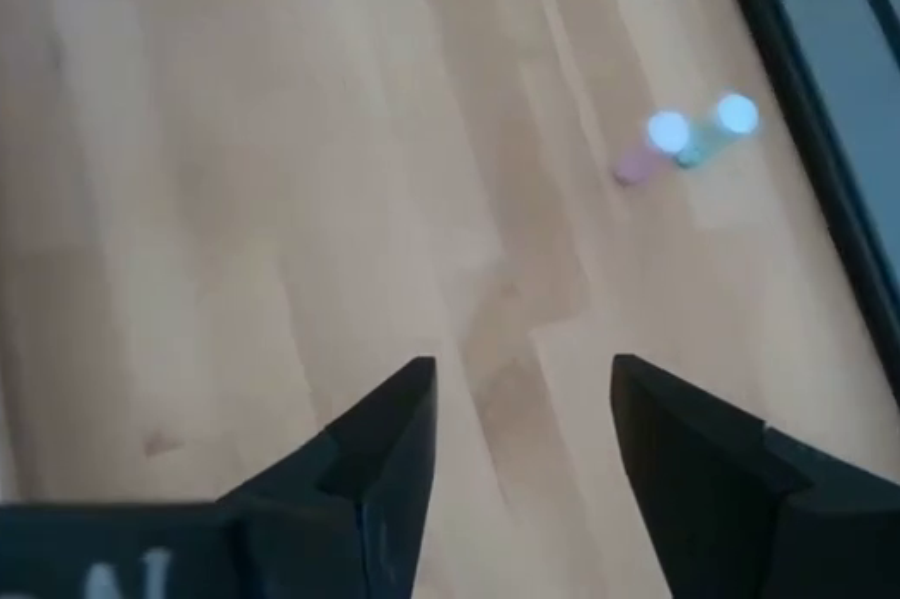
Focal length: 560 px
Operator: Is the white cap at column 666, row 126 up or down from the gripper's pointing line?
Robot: It's up.
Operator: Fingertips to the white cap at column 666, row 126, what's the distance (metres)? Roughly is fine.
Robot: About 0.27 metres straight-line.
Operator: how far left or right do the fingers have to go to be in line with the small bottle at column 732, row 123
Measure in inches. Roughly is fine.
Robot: Something like 6 inches to the right.
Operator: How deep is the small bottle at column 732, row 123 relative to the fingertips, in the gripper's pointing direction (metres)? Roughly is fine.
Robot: Roughly 0.26 metres ahead of the tips.
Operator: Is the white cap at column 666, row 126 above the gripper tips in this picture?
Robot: Yes.
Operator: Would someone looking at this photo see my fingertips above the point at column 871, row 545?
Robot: Yes.
